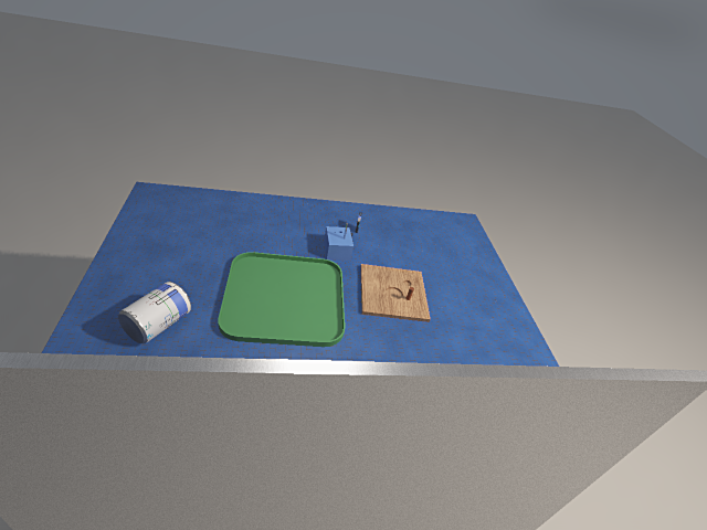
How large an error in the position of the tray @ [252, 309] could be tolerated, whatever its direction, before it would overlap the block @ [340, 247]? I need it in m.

0.017 metres

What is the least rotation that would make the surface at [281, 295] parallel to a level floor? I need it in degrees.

0 deg

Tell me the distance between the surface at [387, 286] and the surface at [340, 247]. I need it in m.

0.151 metres

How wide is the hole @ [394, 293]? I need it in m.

0.042 metres

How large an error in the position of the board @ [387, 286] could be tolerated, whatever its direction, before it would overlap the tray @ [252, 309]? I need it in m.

0.043 metres

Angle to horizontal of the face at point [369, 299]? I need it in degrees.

0 deg

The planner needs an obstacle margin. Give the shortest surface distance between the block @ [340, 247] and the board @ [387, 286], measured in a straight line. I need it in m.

0.032 metres

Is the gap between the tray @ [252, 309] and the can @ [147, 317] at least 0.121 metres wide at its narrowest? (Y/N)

N

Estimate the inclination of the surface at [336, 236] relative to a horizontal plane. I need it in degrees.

0 deg

